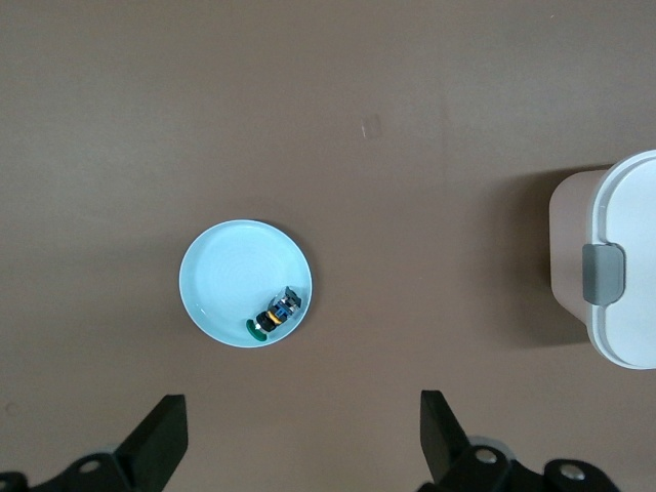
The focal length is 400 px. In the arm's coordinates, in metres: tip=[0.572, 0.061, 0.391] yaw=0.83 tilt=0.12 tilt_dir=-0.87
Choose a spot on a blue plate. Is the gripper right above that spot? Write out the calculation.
Blue plate: pixel (240, 261)
Going straight down, the gripper lands at: (328, 236)
Error right in the image ≈ -0.124 m
Error up in the image ≈ -0.033 m
Image right, in the arm's axes = (cos(yaw), sin(yaw)) = (cos(0.83), sin(0.83)) = (0.675, 0.738)
Image up, in the arm's axes = (-sin(yaw), cos(yaw)) = (-0.738, 0.675)
Move = error right * image right + error up * image up = -0.124 * (0.675, 0.738) + (-0.033) * (-0.738, 0.675) = (-0.059, -0.114) m
New position = tip + move = (0.572, 0.061) + (-0.059, -0.114) = (0.513, -0.053) m
Length of the move = sqrt((-0.059)^2 + (-0.114)^2) = 0.128 m
Lined up (within 0.02 m)? 0.128 >= 0.02, so no
